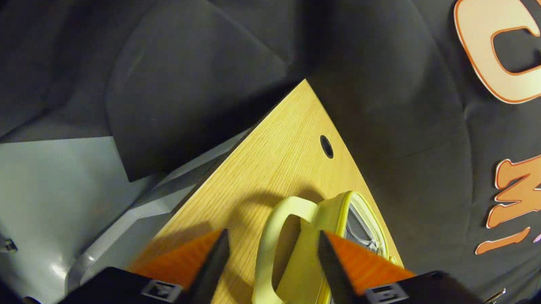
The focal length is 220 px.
lens-to-point column 375, row 67 distance - 40 centimetres
farther target (point column 454, row 154, point column 281, row 302) - point column 454, row 154
depth order point column 416, row 183 vs point column 321, row 28 - farther - point column 416, row 183
point column 321, row 28 → point column 454, row 154 length - 49 centimetres
camera-to-point column 220, row 180 distance - 20 centimetres
sensor-to-point column 334, row 86 distance - 49 centimetres
